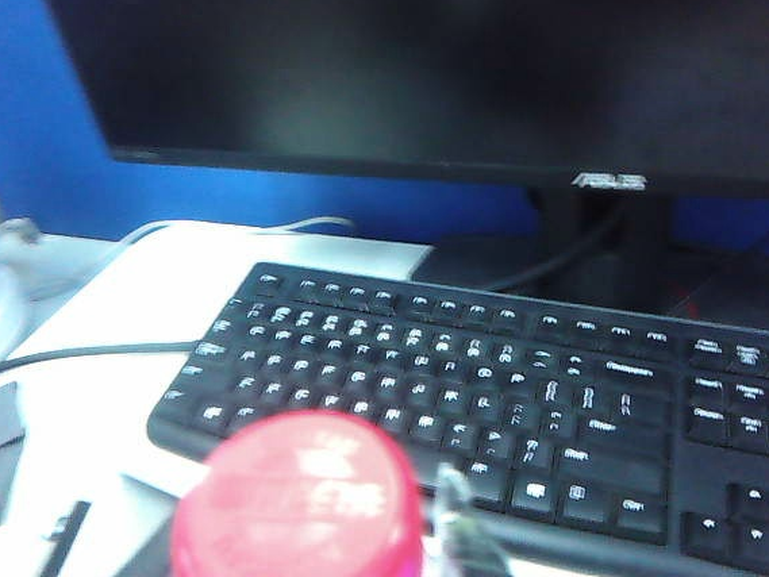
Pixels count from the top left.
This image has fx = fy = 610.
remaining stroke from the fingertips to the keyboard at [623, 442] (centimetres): 15.4
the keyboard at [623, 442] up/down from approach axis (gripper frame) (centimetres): 16.2 down
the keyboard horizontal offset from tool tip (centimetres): 12.6 right
